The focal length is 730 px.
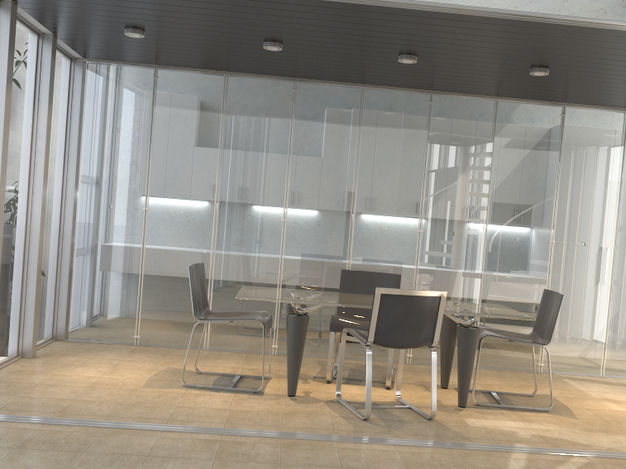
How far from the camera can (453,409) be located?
547 cm

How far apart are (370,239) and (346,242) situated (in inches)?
9.1

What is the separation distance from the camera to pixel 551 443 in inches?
187

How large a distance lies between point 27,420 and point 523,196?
4.97m

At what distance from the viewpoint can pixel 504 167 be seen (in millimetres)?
7251

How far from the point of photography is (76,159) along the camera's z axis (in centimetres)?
706

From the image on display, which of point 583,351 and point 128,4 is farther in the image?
point 583,351

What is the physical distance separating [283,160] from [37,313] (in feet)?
8.58

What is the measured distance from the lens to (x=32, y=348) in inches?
244

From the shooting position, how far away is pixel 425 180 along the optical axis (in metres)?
7.18

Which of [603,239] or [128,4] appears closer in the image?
[128,4]

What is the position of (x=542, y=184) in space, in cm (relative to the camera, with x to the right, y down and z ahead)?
(228, -50, 723)

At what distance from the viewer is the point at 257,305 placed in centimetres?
716

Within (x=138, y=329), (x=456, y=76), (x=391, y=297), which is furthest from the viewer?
(x=138, y=329)

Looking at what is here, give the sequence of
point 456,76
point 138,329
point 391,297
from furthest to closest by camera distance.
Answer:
point 138,329 > point 456,76 > point 391,297

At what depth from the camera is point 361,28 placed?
5116mm

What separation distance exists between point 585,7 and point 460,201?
2977 millimetres

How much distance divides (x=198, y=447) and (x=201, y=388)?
4.72ft

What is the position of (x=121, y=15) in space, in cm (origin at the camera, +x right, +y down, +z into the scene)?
(-137, -157, 532)

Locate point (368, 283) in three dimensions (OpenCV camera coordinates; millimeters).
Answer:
(503, 446, 6622)

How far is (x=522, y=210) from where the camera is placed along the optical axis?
725 cm

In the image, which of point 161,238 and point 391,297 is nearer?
point 391,297

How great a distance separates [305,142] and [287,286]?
4.65ft
